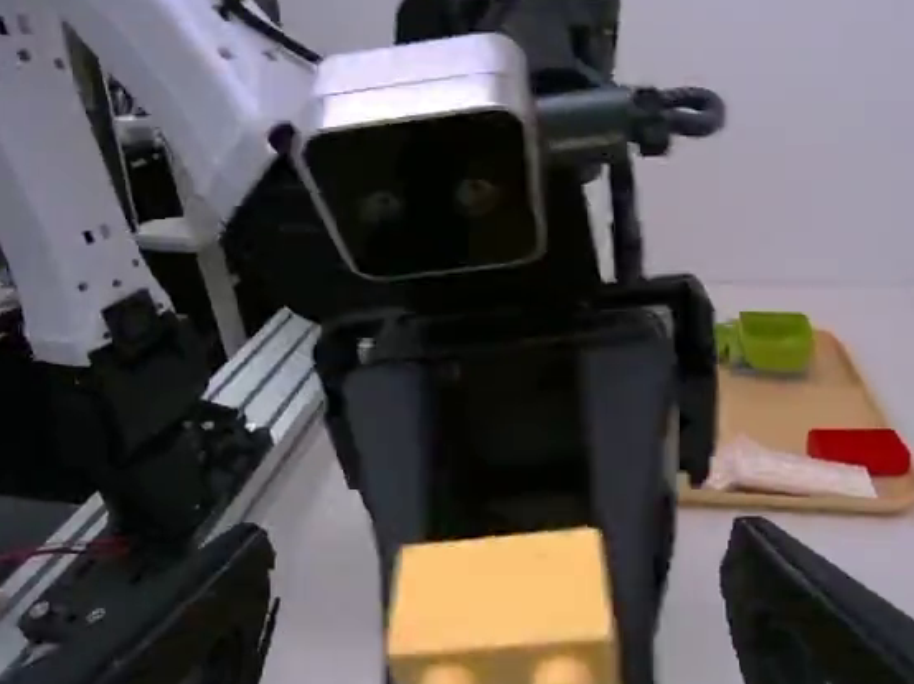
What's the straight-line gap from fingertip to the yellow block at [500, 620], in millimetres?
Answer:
approx. 9 mm
